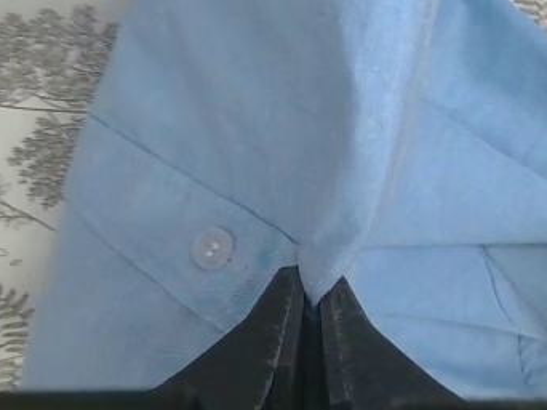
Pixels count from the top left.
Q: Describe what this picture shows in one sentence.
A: A dark gripper is pinching a fold of light blue fabric that lies on a pale surface printed with plant designs.
Q: Quick one: is the button at (210,249) under 1 inch wide? (Y/N)
A: Y
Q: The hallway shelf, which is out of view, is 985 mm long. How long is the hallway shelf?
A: The hallway shelf is 985 mm long.
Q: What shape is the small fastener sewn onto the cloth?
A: It is round.
